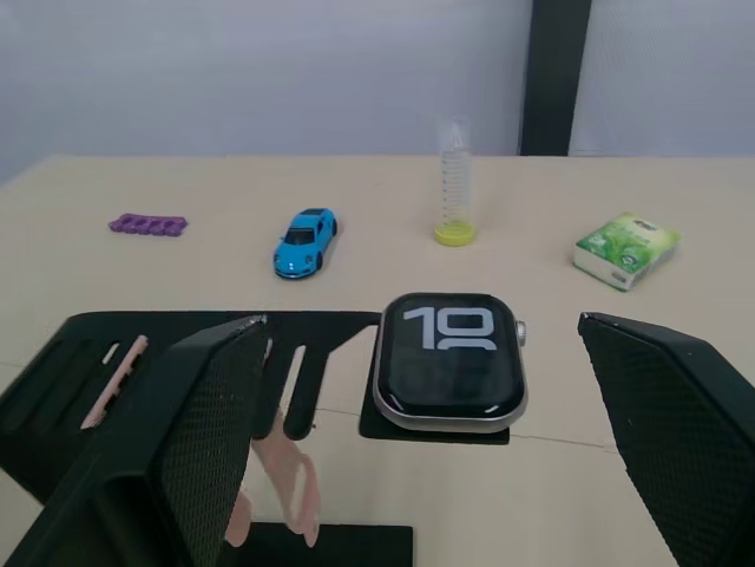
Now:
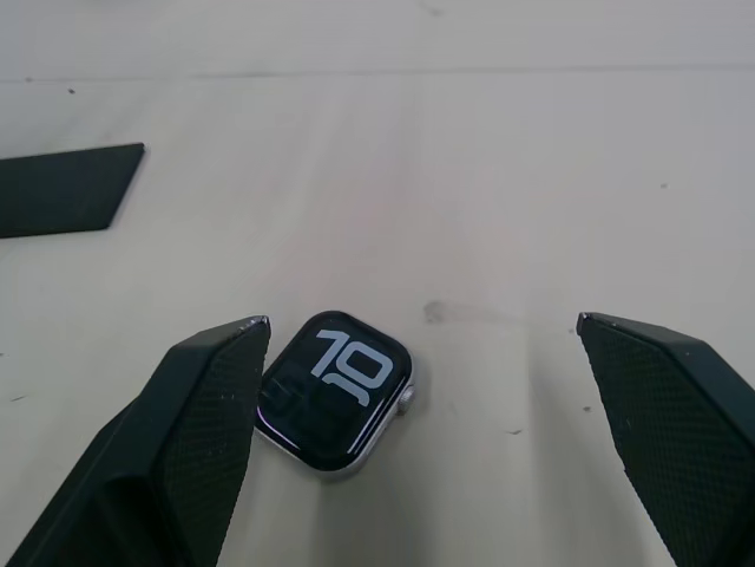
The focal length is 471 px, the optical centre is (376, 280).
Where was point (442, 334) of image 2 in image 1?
out of view
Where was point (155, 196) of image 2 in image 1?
out of view
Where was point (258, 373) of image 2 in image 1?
on the gripper
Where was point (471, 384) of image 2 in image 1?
out of view
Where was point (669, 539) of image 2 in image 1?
on the gripper
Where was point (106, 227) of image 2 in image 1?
out of view
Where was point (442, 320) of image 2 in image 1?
out of view
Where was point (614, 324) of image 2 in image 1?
on the gripper
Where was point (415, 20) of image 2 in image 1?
hidden
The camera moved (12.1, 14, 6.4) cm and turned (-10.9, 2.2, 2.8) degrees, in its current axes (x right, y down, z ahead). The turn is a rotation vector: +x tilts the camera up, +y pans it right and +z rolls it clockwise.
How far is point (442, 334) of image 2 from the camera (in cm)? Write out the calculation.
In image 1: out of view, so can't triangulate
Depth ≈ 13.6 cm
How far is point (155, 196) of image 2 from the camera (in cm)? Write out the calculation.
In image 1: out of view, so can't triangulate
Depth ≈ 19.7 cm
